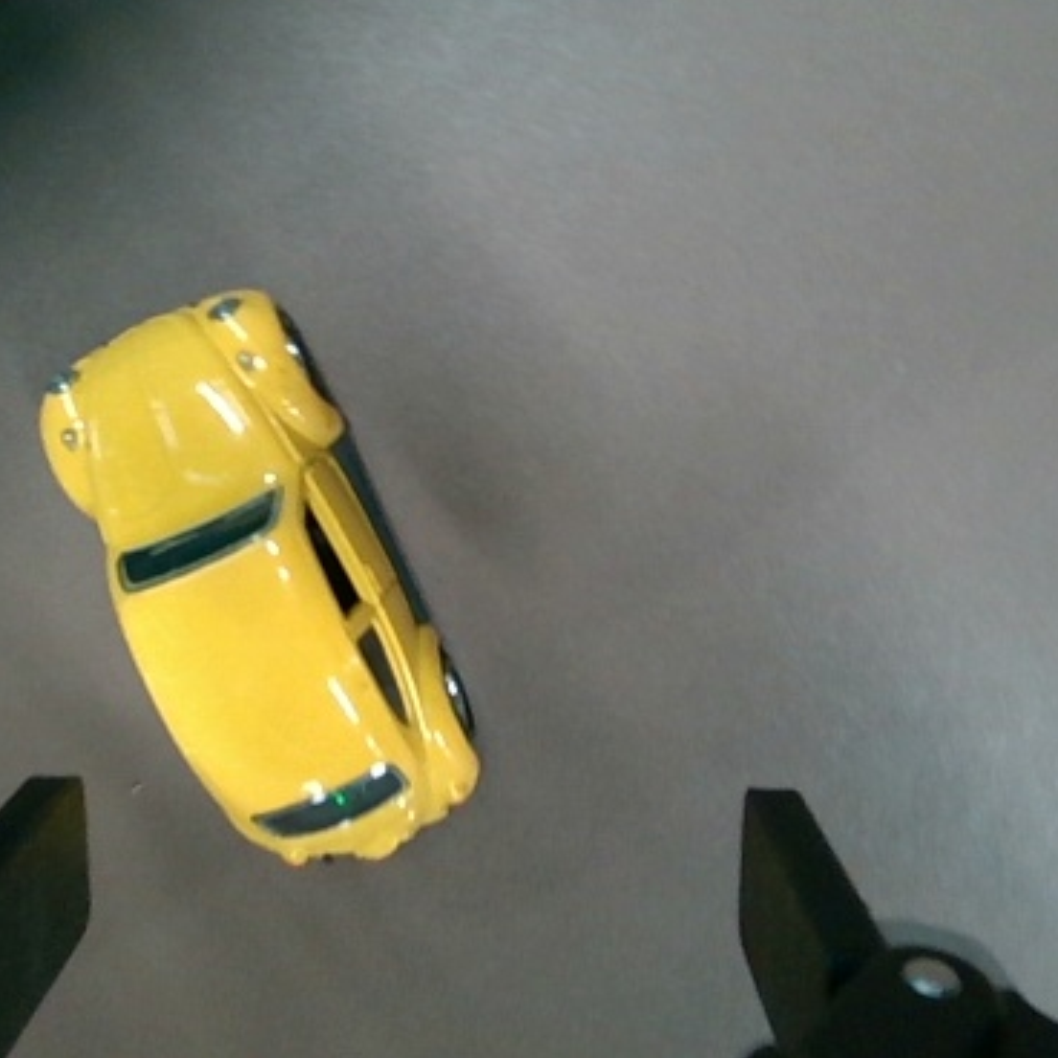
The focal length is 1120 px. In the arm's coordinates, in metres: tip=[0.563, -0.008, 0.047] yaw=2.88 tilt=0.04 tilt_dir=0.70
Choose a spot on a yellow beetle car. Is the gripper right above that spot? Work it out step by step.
Yellow beetle car: pixel (300, 677)
Where the gripper would land: (431, 761)
Error right in the picture: about -0.021 m
Error up in the picture: about 0.019 m
Picture right, in the arm's axes = (cos(yaw), sin(yaw)) = (cos(2.88), sin(2.88)) = (-0.966, 0.259)
Picture up, in the arm's axes = (-sin(yaw), cos(yaw)) = (-0.259, -0.966)
Move = error right * picture right + error up * picture up = -0.021 * (-0.966, 0.259) + 0.019 * (-0.259, -0.966) = (0.015, -0.024) m
New position = tip + move = (0.563, -0.008) + (0.015, -0.024) = (0.578, -0.032) m
Distance to move = sqrt(0.015^2 + (-0.024)^2) = 0.028 m
Lined up (within 0.02 m)? 0.028 >= 0.02, so no
